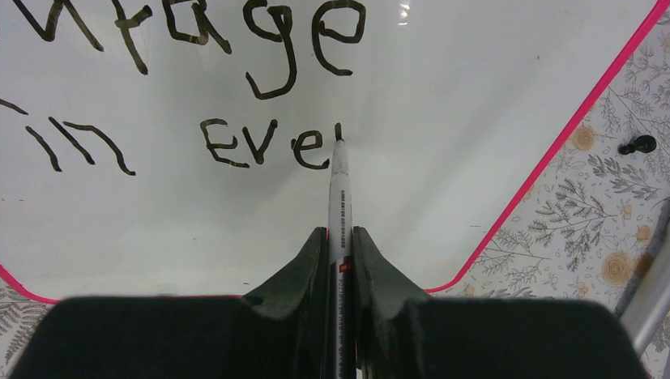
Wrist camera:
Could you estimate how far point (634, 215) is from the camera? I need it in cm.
About 40.5 cm from the camera.

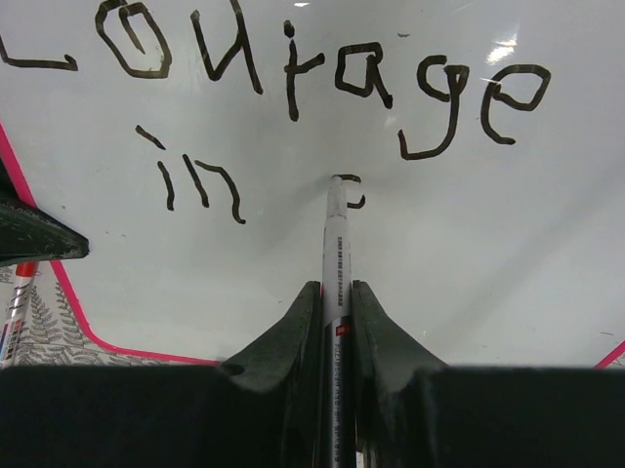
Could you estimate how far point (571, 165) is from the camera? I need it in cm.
About 17.0 cm from the camera.

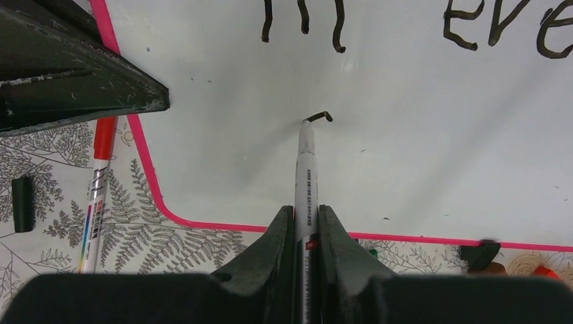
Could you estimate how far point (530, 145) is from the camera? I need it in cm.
About 19.2 cm from the camera.

